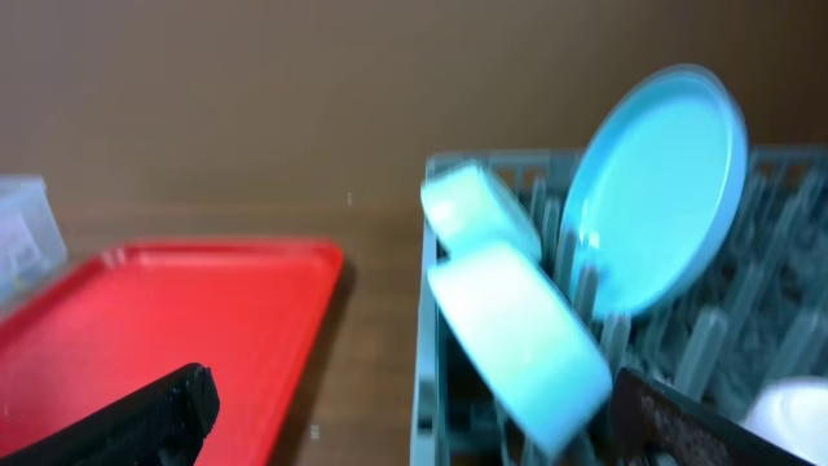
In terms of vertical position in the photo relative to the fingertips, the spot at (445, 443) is further down.
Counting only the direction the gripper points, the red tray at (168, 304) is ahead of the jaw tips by 27.6 centimeters.
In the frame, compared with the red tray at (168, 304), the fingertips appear lower.
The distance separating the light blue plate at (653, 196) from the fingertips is 30.3 centimeters.
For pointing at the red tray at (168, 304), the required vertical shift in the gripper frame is down.
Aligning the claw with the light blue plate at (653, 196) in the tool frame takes 18.8 centimeters right and 3.8 centimeters down.
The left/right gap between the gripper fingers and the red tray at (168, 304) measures 24.3 centimeters left.
